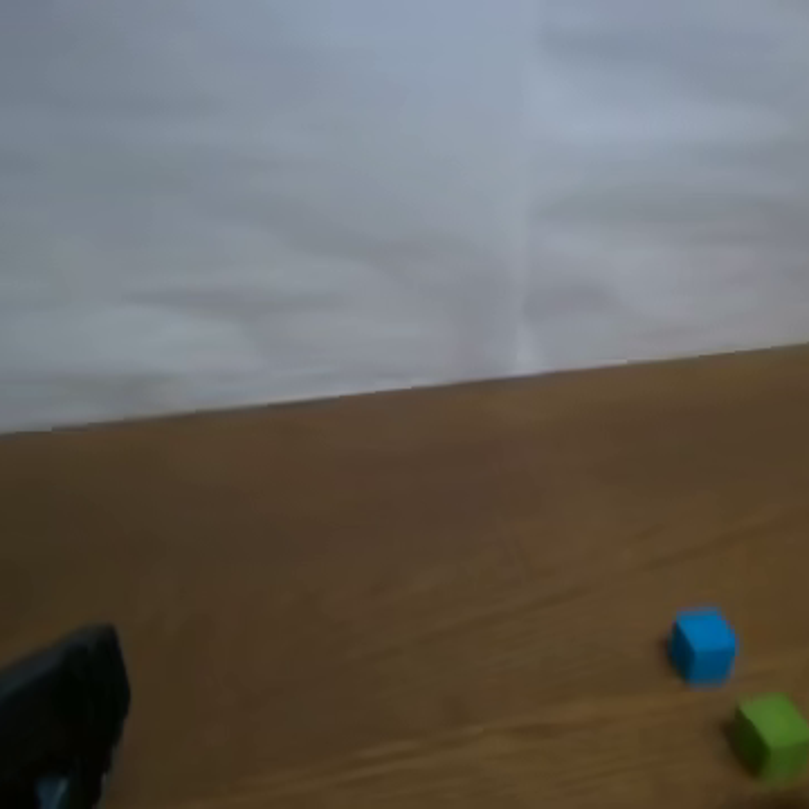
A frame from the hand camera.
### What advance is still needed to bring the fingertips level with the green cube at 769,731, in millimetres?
179

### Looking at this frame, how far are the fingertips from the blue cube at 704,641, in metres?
0.337

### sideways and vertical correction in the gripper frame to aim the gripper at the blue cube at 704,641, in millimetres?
114 to the right, then 216 down

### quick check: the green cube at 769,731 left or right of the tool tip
right

